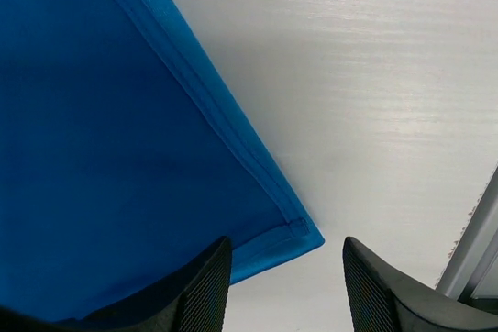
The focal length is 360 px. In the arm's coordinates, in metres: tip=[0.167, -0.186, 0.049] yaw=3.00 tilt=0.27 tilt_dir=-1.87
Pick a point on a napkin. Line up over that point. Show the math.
Napkin: at (111, 135)
Where the gripper would land: (283, 202)
Gap right in the picture ~ -0.071 m
Gap up in the picture ~ 0.037 m
Picture right, in the arm's axes = (cos(yaw), sin(yaw)) = (cos(3.00), sin(3.00)) = (-0.990, 0.141)
Picture up, in the arm's axes = (-sin(yaw), cos(yaw)) = (-0.141, -0.990)
Move = gap right * picture right + gap up * picture up = -0.071 * (-0.990, 0.141) + 0.037 * (-0.141, -0.990) = (0.065, -0.047) m
Target = tip + move = (0.167, -0.186) + (0.065, -0.047) = (0.232, -0.233) m
Length of the move = sqrt(0.065**2 + (-0.047)**2) = 0.080 m
Lined up already (within 0.02 m)? 0.080 >= 0.02, so no
